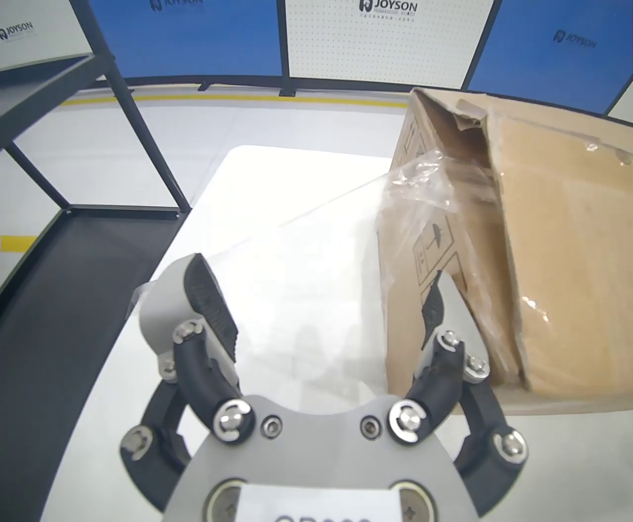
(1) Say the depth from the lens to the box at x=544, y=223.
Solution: 3.6 inches.
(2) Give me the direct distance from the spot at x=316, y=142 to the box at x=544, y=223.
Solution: I'd say 65.7 inches.
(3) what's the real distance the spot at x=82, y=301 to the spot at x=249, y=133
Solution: About 58.4 inches, straight-line.
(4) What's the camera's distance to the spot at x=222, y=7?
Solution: Somewhere near 58.9 inches.
